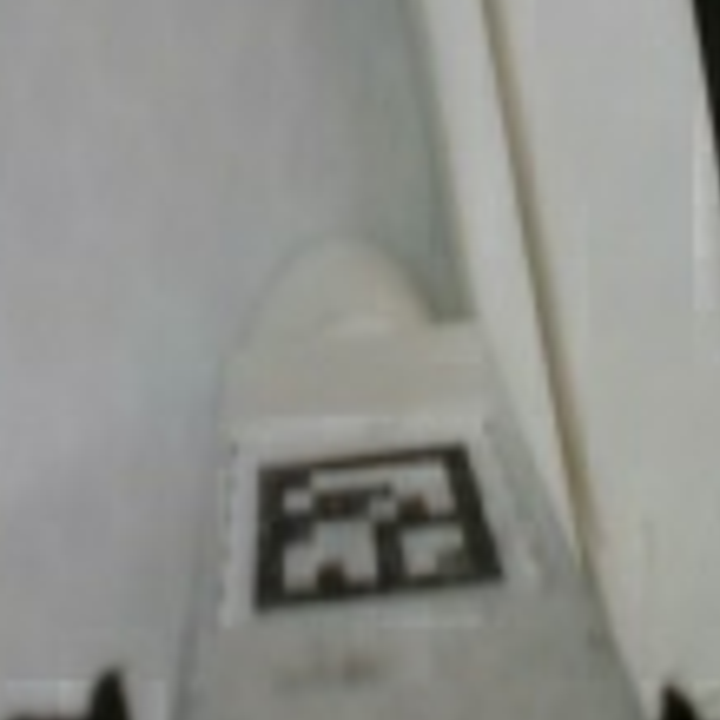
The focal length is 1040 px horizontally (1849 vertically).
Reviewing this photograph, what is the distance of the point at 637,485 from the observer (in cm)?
12.9

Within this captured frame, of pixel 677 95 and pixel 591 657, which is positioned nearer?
pixel 591 657

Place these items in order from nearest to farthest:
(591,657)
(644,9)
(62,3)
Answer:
(591,657), (644,9), (62,3)

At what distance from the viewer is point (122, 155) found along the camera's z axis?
0.144m

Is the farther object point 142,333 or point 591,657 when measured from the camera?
point 142,333

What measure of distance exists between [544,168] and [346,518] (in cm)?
4.2

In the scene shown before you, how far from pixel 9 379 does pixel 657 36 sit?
0.091 metres

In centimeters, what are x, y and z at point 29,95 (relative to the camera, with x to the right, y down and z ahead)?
(-4.5, -2.0, 14.1)

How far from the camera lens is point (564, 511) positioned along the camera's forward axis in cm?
13.0

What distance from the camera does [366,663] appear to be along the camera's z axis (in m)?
0.076

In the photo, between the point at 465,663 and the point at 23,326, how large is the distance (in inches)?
3.60

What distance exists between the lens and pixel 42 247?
0.145m

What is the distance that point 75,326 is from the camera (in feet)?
0.483

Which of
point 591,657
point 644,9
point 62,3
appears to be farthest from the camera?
point 62,3

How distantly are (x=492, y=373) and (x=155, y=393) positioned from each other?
0.055 metres

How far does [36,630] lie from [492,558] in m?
0.090

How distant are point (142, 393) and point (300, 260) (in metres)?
0.025

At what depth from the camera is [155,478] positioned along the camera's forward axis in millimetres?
152

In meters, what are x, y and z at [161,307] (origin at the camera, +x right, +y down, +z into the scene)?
(-0.028, -0.004, 0.148)

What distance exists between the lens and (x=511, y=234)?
12.3cm

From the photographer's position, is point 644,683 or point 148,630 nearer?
point 644,683

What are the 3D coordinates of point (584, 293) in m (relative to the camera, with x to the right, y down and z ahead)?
(0.027, -0.004, 0.125)

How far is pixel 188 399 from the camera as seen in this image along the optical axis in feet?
0.492
